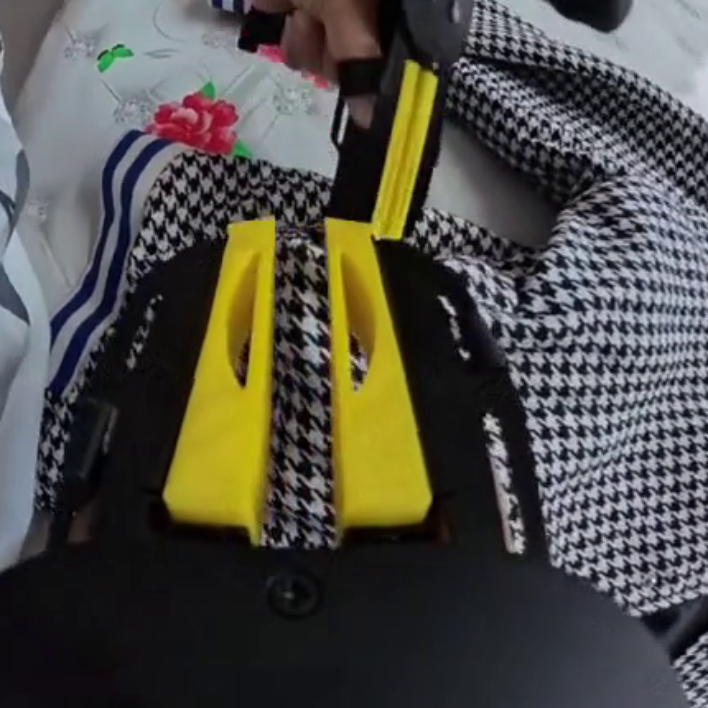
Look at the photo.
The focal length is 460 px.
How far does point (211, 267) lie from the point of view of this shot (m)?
~0.096 m.

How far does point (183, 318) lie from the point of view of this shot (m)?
~0.086 m.

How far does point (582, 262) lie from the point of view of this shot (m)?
~0.239 m.

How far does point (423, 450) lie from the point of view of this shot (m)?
~0.074 m.

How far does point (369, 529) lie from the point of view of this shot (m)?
~0.068 m.

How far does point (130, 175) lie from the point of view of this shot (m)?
~0.249 m.

